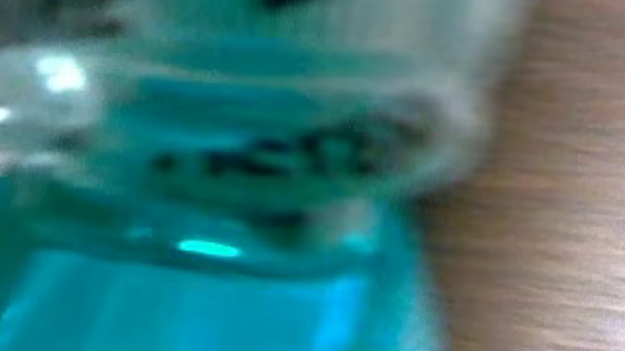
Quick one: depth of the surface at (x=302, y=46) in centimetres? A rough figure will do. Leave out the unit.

7

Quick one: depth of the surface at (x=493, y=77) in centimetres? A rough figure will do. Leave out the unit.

8

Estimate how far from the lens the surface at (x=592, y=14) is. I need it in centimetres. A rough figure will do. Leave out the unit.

7

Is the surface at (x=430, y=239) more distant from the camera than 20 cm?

no

